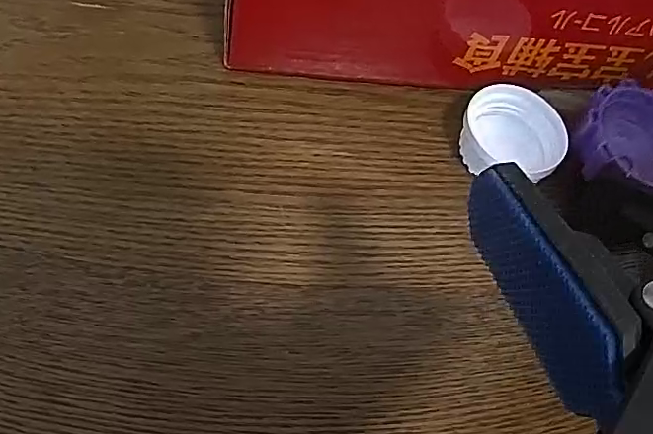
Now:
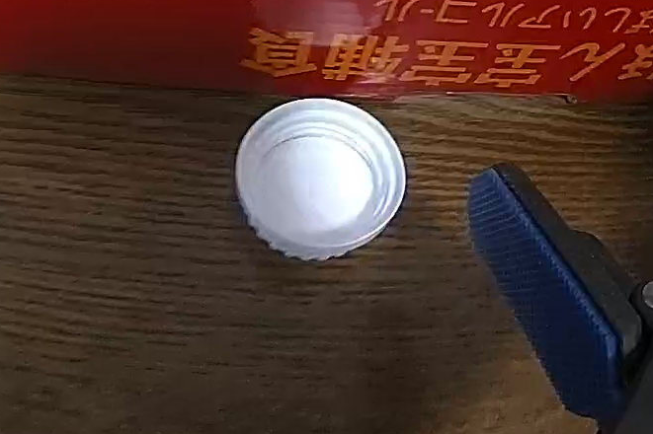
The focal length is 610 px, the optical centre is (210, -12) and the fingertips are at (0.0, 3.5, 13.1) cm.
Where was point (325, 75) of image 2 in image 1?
[503, 70]
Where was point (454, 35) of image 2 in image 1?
[587, 39]
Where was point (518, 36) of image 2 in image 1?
[623, 41]
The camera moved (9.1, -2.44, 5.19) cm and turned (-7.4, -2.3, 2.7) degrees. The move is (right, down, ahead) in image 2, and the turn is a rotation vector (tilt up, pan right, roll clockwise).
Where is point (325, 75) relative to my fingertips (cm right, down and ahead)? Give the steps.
In image 1: (503, 70)
Lens distortion: too large to triangulate
Depth by eye ≈ 15.9 cm
Right of the camera = (x - centre x) · depth / focal length = (325 - 210) · 15.9 / 610 = 3.0 cm
Down from the camera = (y - centre y) · depth / focal length = (75 - (-12)) · 15.9 / 610 = 2.3 cm
From the fingertips = (right, down, depth) - fingertips = (3.0, 2.3, 15.9) - (0.0, 3.5, 13.1) = (3.0, -1.2, 2.8) cm
Between the fingers? no
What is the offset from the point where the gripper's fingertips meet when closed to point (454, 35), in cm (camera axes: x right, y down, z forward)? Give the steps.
In image 1: (587, 39)
Lens distortion: too large to triangulate
Depth by eye ≈ 14.2 cm
Right of the camera ≈ 6.0 cm
Down from the camera ≈ 1.2 cm
From the fingertips = (right, down, depth) - fingertips = (6.0, 1.2, 14.2) - (0.0, 3.5, 13.1) = (6.0, -2.3, 1.1) cm
Between the fingers? no
